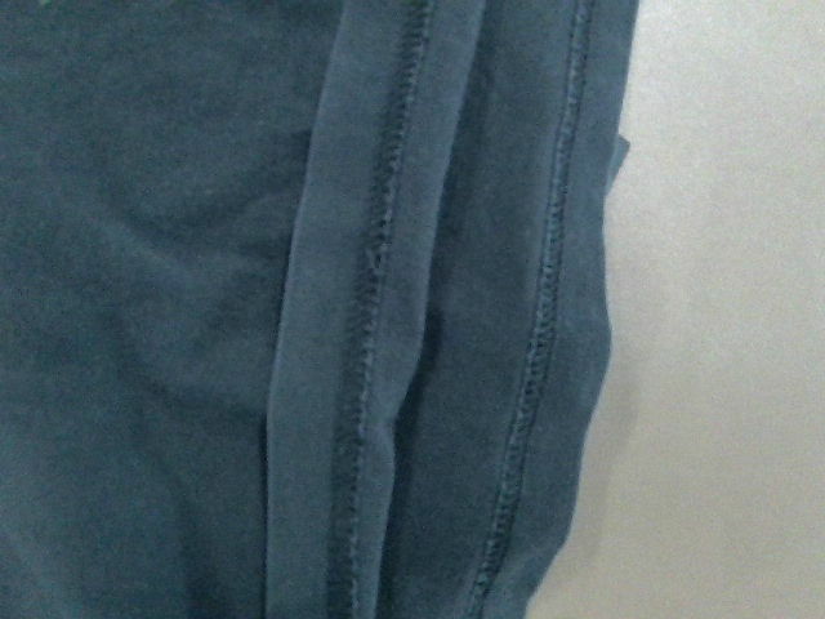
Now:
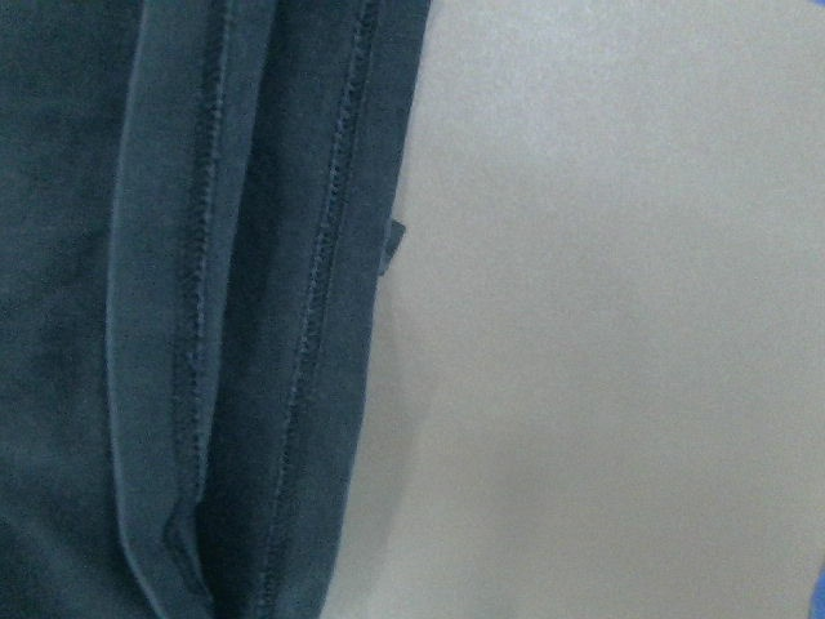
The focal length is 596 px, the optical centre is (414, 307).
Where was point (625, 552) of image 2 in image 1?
out of view
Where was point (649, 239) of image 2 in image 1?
out of view
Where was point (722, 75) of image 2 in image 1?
out of view
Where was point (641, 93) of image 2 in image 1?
out of view
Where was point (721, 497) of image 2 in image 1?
out of view
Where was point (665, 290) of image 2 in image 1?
out of view
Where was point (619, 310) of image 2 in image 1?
out of view
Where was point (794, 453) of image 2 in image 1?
out of view
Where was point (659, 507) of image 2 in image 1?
out of view
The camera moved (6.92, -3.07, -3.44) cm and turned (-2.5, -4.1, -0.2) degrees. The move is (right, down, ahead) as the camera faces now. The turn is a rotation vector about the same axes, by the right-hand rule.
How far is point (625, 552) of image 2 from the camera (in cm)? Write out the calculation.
Same point in image 1: out of view, so can't triangulate
Depth by eye ≈ 20.4 cm
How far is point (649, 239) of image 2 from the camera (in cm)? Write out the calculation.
Same point in image 1: out of view, so can't triangulate
Depth by eye ≈ 19.5 cm
